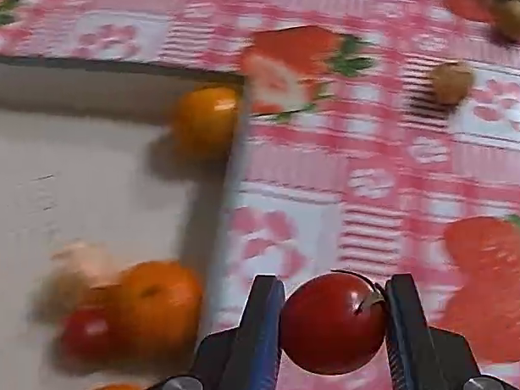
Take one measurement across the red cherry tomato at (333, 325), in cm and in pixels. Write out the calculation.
Actual span: about 2.5 cm
Opposite edges: (333, 270), (333, 376)
Span in the image = 376 - 270 = 106 px
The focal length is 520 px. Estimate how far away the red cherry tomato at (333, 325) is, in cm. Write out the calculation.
Depth = focal length * actual span / span in the image = 520 * 2.5 / 106 = 12.3 cm
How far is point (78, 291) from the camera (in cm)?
18.2
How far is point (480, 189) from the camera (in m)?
0.26
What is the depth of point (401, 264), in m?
0.23
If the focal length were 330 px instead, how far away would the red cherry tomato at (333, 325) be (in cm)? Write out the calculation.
Depth = focal length * actual span / span in the image = 330 * 2.5 / 106 = 7.8 cm
